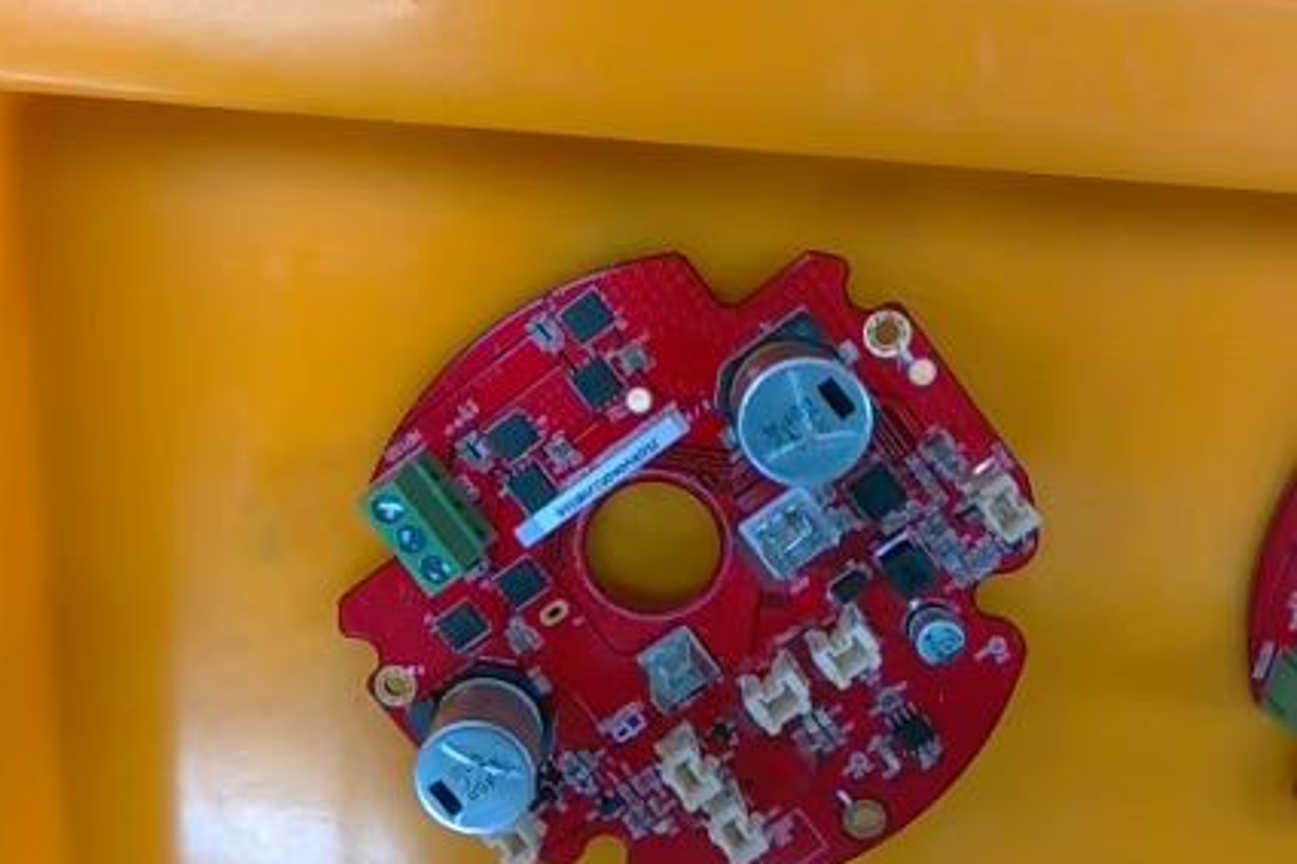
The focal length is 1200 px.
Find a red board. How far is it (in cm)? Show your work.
Pixel: (907, 731)
Edges: (507, 317), (862, 810)
Size in the image = √((862 − 507)² + (810 − 317)²) = 608 px
Actual size ≈ 9.1 cm
Distance = focal length × actual size ÷ size in the image = 1200 × 9.1 ÷ 608 = 18.0 cm
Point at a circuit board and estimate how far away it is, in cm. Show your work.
Pixel: (840, 648)
Edges: (518, 705), (962, 388)
Size in the image = √((962 − 518)² + (705 − 388)²) = 546 px
Actual size ≈ 7.5 cm
Distance = focal length × actual size ÷ size in the image = 1200 × 7.5 ÷ 546 = 16.5 cm
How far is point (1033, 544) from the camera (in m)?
0.17
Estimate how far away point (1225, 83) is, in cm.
9.2
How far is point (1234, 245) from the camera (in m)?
0.16
